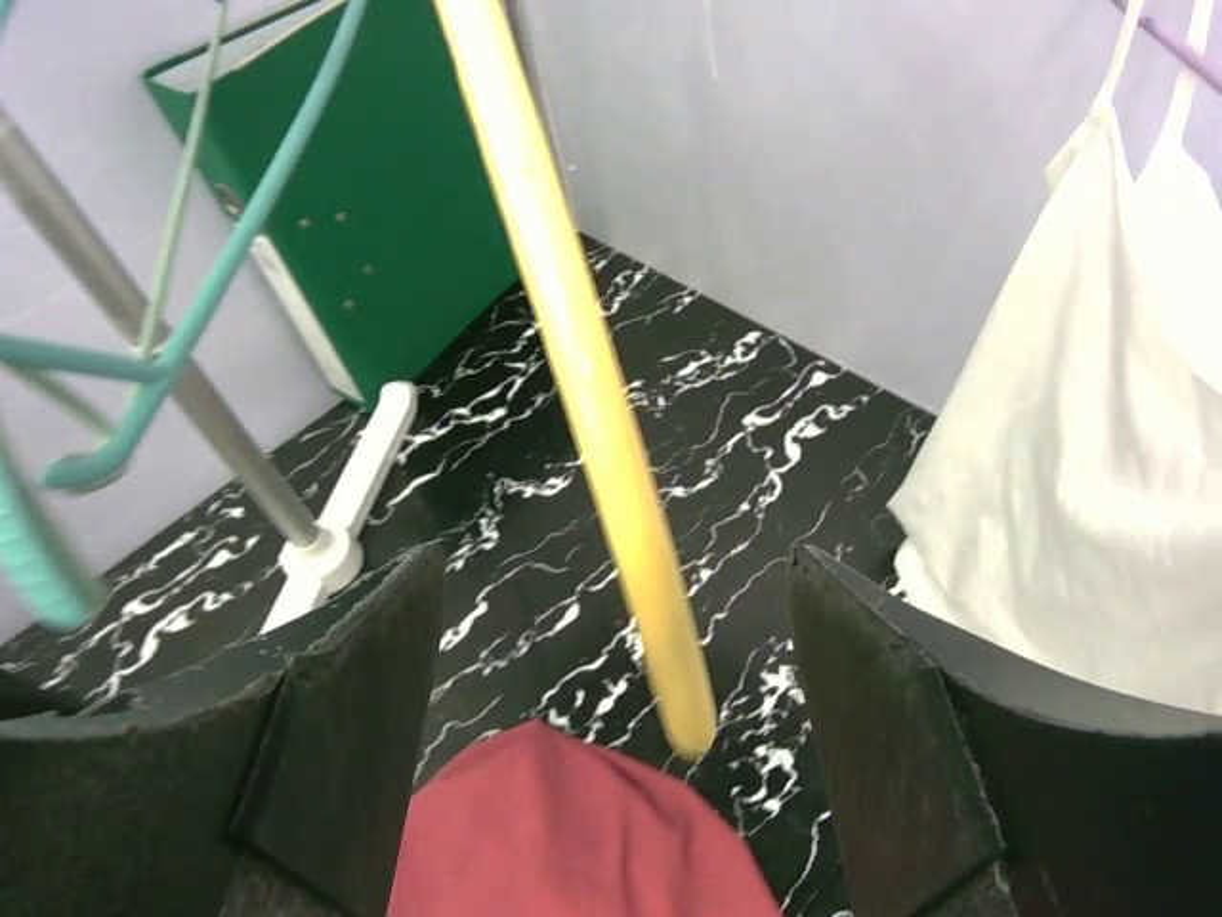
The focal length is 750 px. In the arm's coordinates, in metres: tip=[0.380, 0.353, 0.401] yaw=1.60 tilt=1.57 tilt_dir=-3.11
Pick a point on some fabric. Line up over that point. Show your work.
Fabric: pixel (541, 822)
Spot straight below the gripper: (609, 564)
Offset right in the image ≈ -0.086 m
Offset up in the image ≈ 0.040 m, ignoring height (the point only appears below the landing spot because of the viewpoint)
Image right, in the arm's axes = (cos(yaw), sin(yaw)) = (cos(1.60), sin(1.60)) = (-0.029, 1.000)
Image up, in the arm's axes = (-sin(yaw), cos(yaw)) = (-1.000, -0.029)
Move = offset right · image right + offset up · image up = -0.086 · (-0.029, 1.000) + 0.040 · (-1.000, -0.029) = (-0.038, -0.087) m
Target = tip + move = (0.380, 0.353) + (-0.038, -0.087) = (0.342, 0.266) m
Distance to move = √((-0.038)² + (-0.087)²) = 0.095 m
Lined up before the move (within 0.02 m)? 0.095 ≥ 0.02, so no
